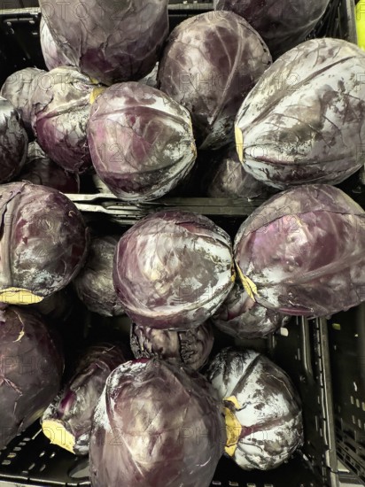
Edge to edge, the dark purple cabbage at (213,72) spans thirteen centimetres.
